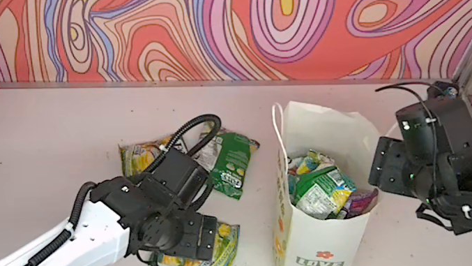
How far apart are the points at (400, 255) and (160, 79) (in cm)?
67.4
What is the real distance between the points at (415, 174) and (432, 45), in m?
0.733
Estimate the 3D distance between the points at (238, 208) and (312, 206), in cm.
25.5
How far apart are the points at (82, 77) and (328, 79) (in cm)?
61.2
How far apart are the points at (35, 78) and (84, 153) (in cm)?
28.7
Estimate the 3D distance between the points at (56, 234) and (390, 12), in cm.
93.3
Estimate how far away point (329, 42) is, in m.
1.202
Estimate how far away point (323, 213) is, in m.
0.792
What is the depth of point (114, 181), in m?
0.604
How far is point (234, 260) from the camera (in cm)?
94.4
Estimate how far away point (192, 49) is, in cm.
121.6
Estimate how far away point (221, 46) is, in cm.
120.6
